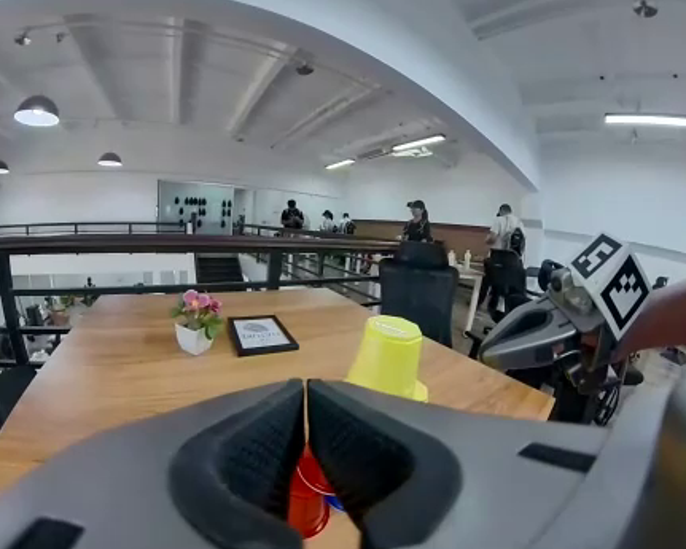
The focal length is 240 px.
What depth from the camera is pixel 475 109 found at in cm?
192.4

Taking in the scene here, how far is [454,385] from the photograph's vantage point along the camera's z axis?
50.7 cm

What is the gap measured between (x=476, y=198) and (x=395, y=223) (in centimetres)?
173.9

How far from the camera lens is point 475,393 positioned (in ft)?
1.573

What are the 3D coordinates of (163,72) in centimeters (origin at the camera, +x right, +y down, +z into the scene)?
(-273.4, -328.2, 242.0)

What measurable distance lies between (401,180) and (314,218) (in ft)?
7.271

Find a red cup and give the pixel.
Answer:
(306, 494)

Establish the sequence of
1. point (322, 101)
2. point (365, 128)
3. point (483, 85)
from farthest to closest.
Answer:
point (365, 128), point (322, 101), point (483, 85)

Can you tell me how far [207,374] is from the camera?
41.0cm

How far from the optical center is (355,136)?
16.349 feet

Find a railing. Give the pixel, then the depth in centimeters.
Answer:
[107,245], 65.9 centimeters

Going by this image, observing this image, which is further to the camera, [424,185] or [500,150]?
[424,185]

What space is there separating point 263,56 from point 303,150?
300.9 cm

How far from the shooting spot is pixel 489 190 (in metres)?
4.219

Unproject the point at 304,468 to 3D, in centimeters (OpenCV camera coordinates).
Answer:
(-3.1, 19.3, 19.9)

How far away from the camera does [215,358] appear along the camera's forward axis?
0.467 metres

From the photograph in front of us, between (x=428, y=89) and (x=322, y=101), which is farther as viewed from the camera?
(x=322, y=101)

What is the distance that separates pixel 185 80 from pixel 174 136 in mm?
1804

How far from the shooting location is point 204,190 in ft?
16.345
